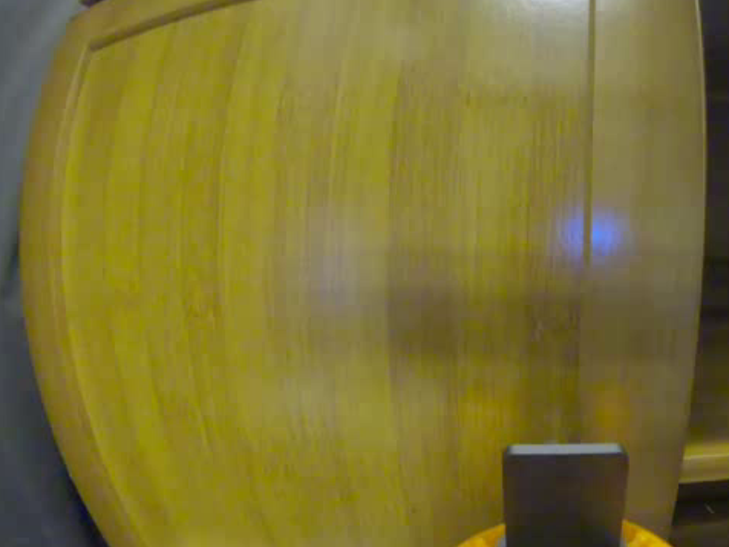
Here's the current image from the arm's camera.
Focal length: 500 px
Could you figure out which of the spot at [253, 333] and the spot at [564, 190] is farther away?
My answer is the spot at [253, 333].

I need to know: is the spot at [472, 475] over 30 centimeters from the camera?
No.

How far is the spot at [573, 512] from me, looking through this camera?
That's 9.8 centimeters.

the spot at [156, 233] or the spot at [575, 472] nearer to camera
The spot at [575, 472], I think.

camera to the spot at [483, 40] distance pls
Depth: 12.3 centimeters.

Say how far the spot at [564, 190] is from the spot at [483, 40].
approx 5.5 centimeters

